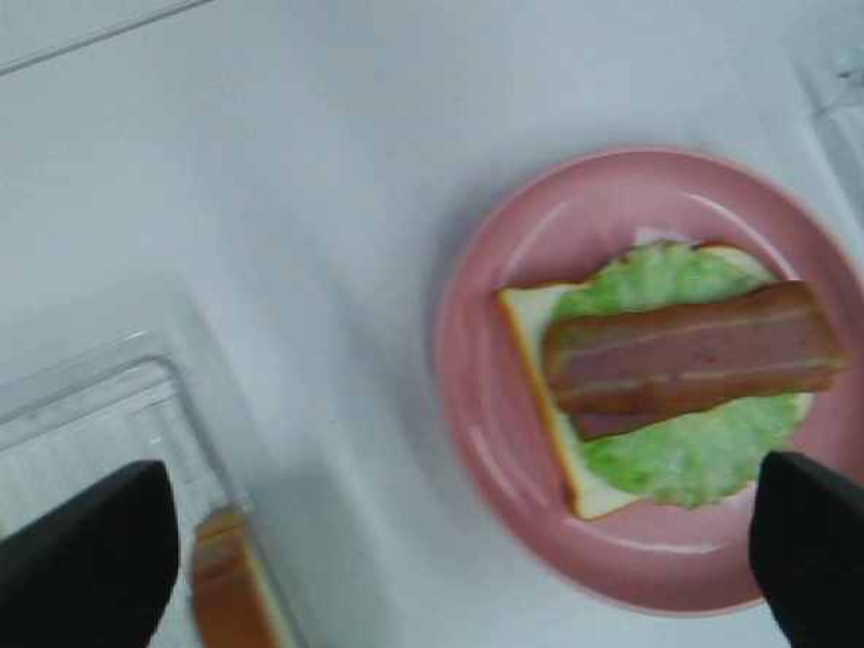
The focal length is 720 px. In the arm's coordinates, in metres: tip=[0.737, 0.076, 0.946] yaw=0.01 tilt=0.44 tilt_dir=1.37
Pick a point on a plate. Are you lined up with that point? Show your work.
Plate: at (657, 558)
Spot straight below the gripper: (410, 413)
Gap right in the image ≈ 0.114 m
Gap up in the image ≈ -0.063 m
Image right, in the arm's axes = (cos(yaw), sin(yaw)) = (cos(0.01), sin(0.01)) = (1.000, 0.010)
Image up, in the arm's axes = (-sin(yaw), cos(yaw)) = (-0.010, 1.000)
Move = gap right · image right + gap up · image up = 0.114 · (1.000, 0.010) + (-0.063) · (-0.010, 1.000) = (0.115, -0.062) m
Target = tip + move = (0.737, 0.076) + (0.115, -0.062) = (0.852, 0.014) m
Length of the move = √(0.115² + (-0.062)²) = 0.131 m
Lined up (within 0.02 m)? 0.131 ≥ 0.02, so no
